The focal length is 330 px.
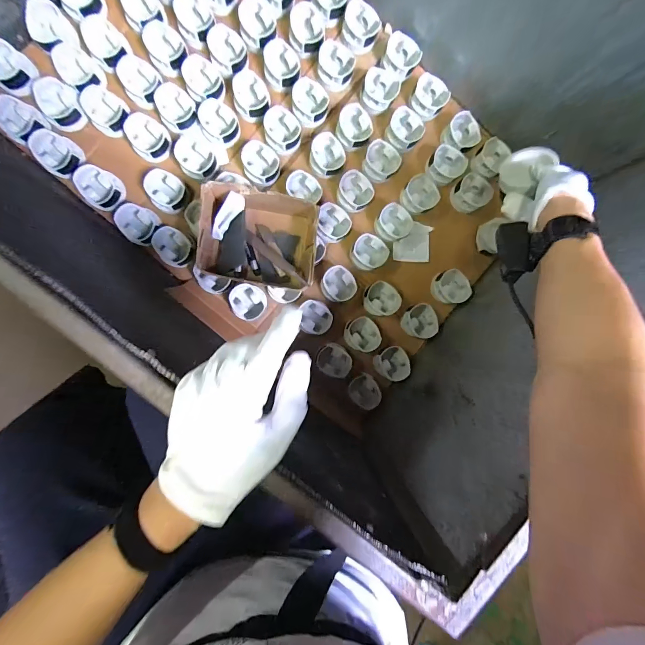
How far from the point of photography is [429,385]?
0.637m

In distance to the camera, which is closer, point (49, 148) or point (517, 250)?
point (517, 250)

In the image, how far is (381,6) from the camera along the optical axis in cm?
69.6

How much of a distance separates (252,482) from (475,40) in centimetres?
84.9

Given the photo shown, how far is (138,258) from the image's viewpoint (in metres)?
0.644

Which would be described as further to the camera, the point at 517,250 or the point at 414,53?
the point at 414,53

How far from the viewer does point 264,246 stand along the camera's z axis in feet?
2.160

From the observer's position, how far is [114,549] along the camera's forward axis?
0.244 m

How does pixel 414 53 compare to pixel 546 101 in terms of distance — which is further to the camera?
pixel 414 53

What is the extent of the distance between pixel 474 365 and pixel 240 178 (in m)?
0.585

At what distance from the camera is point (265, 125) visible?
2.272 ft

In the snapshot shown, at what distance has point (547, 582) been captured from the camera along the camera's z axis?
0.613ft

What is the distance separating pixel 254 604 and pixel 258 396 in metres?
0.227

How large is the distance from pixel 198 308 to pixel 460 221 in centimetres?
62.0

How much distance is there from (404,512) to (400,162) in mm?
663

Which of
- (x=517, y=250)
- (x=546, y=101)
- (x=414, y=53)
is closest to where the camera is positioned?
(x=517, y=250)

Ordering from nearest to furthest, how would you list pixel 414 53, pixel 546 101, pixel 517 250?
1. pixel 517 250
2. pixel 546 101
3. pixel 414 53

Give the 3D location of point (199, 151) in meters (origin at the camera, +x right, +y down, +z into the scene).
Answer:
(-0.253, -0.352, 0.687)

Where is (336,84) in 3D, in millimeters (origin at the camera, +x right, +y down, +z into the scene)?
(30, -507, 711)

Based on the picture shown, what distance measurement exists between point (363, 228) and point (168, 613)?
71.7 cm

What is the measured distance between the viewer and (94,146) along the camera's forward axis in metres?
0.690

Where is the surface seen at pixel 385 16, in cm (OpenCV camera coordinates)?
(13.3, -65.0, 70.8)

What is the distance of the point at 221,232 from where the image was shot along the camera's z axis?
64.1 cm
